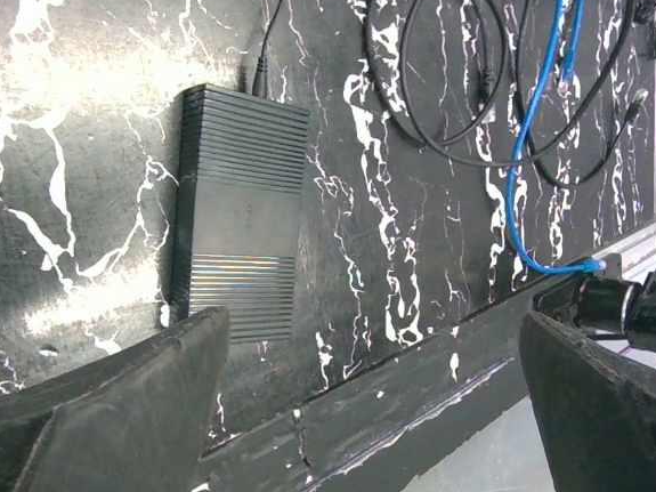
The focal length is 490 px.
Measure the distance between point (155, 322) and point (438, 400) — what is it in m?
0.264

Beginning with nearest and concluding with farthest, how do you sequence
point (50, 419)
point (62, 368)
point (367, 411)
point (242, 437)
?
point (50, 419), point (62, 368), point (242, 437), point (367, 411)

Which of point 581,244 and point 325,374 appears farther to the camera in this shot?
point 581,244

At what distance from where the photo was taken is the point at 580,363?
99 millimetres

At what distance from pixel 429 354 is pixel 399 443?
0.259 feet

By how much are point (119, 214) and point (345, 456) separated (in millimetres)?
242

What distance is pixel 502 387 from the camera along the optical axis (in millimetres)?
488

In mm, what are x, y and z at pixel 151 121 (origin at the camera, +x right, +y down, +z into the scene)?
(-93, -66, 275)

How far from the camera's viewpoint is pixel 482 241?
0.449m

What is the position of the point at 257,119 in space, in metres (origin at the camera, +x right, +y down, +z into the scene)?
(-0.038, -0.070, 0.280)

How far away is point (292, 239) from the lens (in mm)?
301

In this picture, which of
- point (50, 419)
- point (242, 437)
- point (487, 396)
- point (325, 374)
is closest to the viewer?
point (50, 419)

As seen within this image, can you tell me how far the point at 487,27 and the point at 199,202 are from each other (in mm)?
311

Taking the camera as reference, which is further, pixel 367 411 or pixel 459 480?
pixel 459 480

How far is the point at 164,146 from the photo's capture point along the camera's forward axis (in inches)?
11.03

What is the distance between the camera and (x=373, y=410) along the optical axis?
1.283 feet

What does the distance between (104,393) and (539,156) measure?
465mm

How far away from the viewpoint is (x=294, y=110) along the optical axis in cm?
29.3

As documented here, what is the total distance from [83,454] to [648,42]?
77.1 cm

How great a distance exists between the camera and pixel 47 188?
0.824 ft

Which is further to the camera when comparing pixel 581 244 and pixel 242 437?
pixel 581 244

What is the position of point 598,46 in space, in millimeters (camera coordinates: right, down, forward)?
(311, -230, 540)

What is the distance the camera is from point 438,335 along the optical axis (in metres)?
0.427
